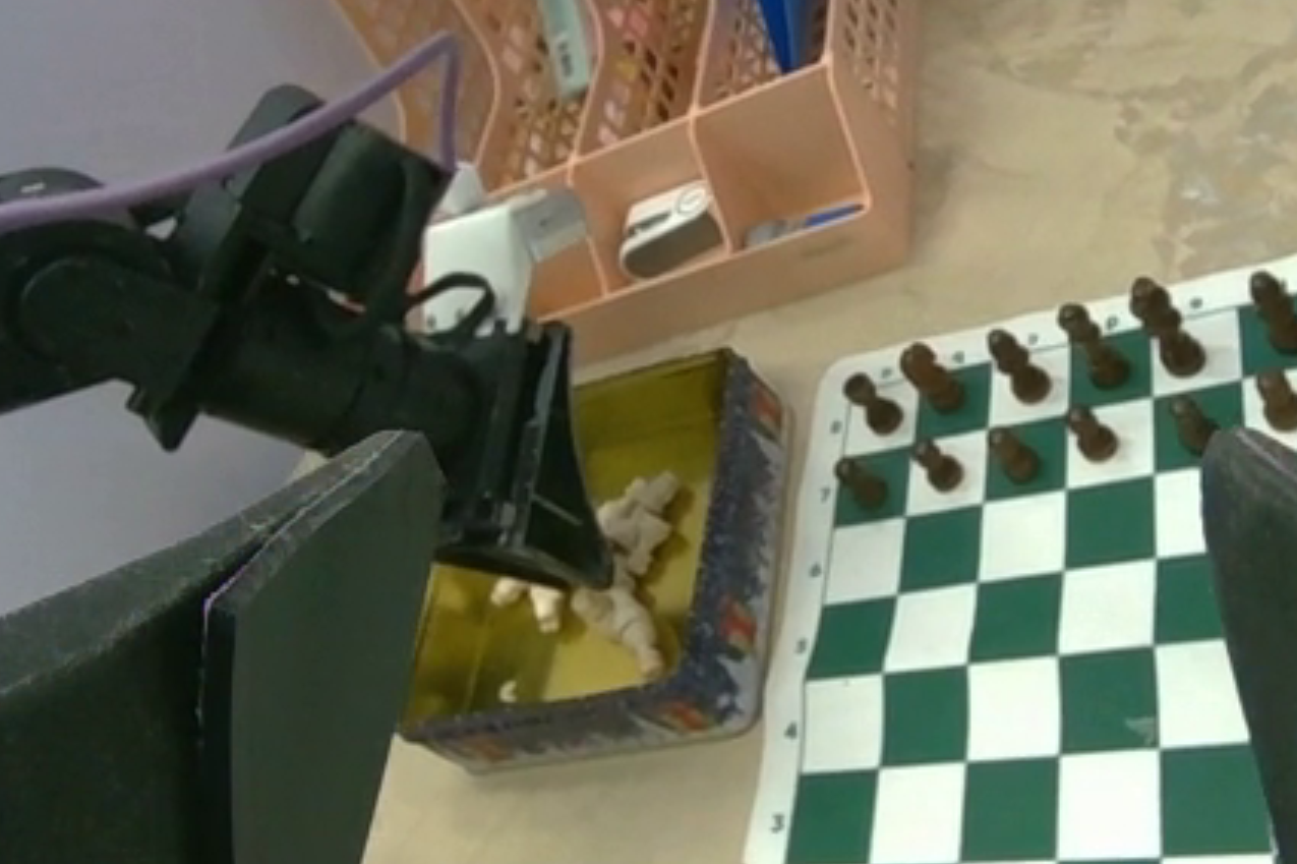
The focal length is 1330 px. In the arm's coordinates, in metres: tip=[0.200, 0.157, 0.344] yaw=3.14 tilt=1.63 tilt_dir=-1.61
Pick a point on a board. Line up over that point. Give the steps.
Board: pixel (1008, 841)
Spot straight below the gripper: below the picture
Error right in the picture ≈ -0.119 m
Error up in the picture ≈ 0.091 m
Picture right, in the arm's axes = (cos(yaw), sin(yaw)) = (cos(3.14), sin(3.14)) = (-1.000, 0.002)
Picture up, in the arm's axes = (-sin(yaw), cos(yaw)) = (-0.002, -1.000)
Move = error right * picture right + error up * picture up = -0.119 * (-1.000, 0.002) + 0.091 * (-0.002, -1.000) = (0.119, -0.091) m
Target = tip + move = (0.200, 0.157) + (0.119, -0.091) = (0.319, 0.066) m
Length of the move = sqrt(0.119^2 + (-0.091)^2) = 0.150 m
Lined up to begin with (within 0.02 m)? 0.150 >= 0.02, so no
